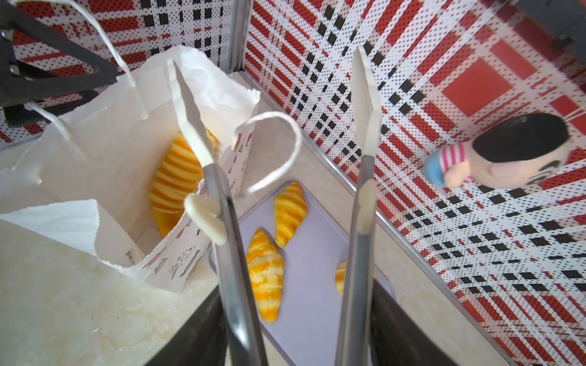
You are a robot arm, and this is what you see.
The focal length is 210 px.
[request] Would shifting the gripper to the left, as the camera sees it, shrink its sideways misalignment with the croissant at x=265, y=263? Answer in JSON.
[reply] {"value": "yes"}
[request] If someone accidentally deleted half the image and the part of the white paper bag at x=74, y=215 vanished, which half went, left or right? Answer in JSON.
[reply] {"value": "left"}
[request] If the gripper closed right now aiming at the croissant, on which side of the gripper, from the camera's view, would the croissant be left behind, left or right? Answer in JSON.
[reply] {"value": "left"}
